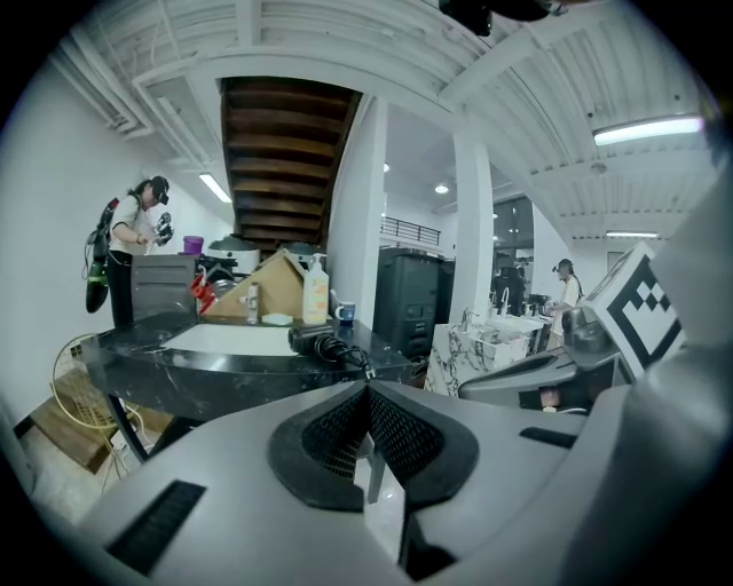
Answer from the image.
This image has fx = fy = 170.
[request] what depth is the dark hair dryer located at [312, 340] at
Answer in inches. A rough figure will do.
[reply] About 17 inches.
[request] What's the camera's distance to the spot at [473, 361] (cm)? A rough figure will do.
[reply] Close to 81 centimeters.
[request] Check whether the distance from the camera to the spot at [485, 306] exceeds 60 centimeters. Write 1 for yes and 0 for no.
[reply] 1
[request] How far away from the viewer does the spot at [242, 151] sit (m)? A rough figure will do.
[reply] Somewhere near 1.35 meters.
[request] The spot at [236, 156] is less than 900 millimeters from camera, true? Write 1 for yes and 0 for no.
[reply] 0
